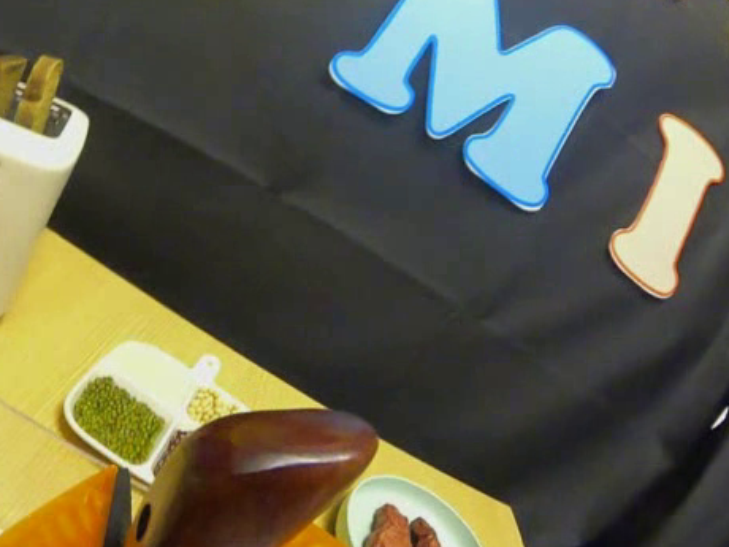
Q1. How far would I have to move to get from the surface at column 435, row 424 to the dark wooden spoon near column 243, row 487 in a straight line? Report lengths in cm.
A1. 71.7 cm

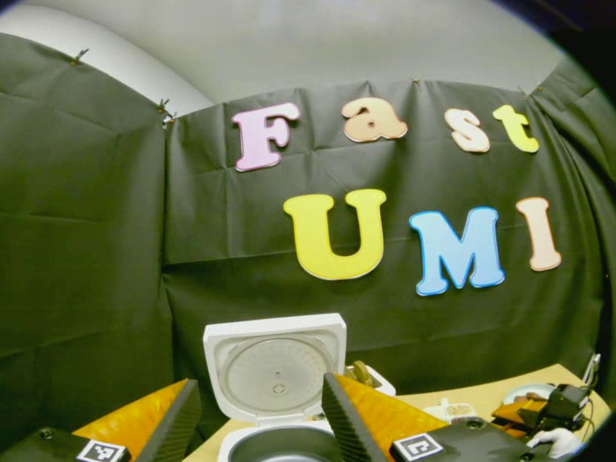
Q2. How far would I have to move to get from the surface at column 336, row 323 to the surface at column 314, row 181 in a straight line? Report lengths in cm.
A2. 68.7 cm

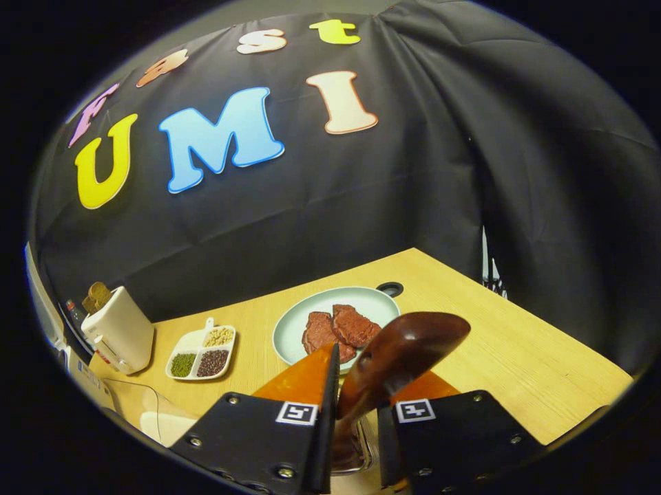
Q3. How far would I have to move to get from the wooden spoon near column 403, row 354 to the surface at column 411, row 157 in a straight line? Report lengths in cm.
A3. 67.6 cm

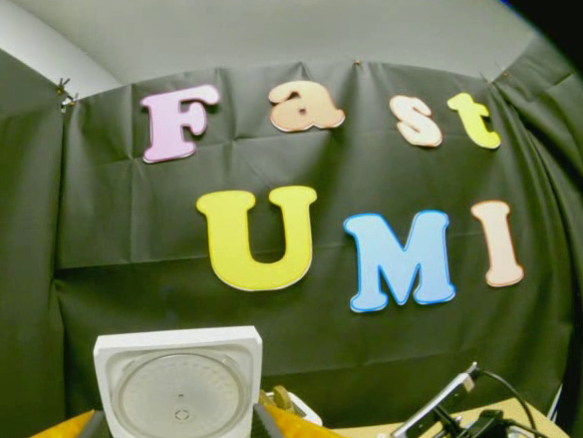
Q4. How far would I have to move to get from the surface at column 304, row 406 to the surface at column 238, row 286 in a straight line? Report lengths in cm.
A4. 43.6 cm

